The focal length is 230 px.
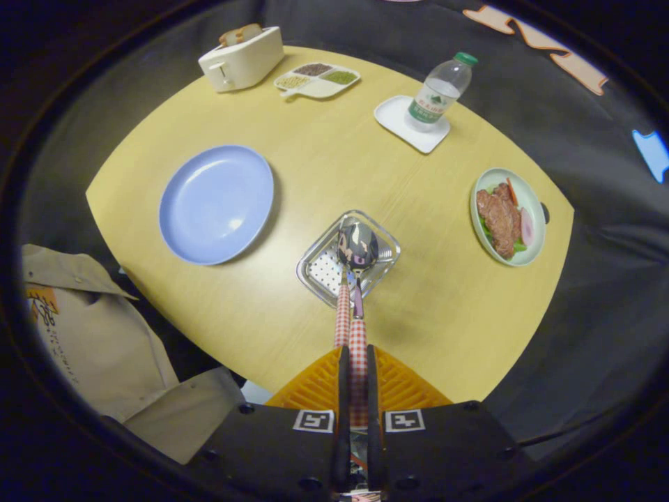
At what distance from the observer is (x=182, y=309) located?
0.325 metres

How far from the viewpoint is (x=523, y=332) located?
1.022ft

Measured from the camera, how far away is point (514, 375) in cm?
47.2

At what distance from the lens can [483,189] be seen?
1.010 ft

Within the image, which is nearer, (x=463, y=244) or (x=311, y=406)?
(x=311, y=406)

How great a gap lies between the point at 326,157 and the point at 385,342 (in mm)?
352

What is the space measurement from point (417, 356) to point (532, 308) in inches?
10.61

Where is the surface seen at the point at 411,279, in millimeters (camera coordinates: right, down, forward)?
(116, 50, 330)

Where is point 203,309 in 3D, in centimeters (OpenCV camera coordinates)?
(-22.2, 10.8, 32.5)

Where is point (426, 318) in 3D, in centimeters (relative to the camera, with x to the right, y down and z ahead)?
(14.2, 12.1, 32.3)

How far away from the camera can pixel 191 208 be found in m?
0.328

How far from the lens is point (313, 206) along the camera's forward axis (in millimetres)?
339

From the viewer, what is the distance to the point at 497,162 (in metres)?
0.345

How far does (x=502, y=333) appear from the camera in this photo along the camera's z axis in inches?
12.40

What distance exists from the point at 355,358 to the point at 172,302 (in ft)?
1.213

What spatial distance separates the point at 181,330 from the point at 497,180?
66.0cm

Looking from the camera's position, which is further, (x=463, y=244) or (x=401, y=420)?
(x=463, y=244)

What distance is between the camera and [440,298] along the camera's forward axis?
1.069 feet

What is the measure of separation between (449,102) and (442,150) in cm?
11.7

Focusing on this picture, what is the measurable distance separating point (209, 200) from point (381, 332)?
0.366 m
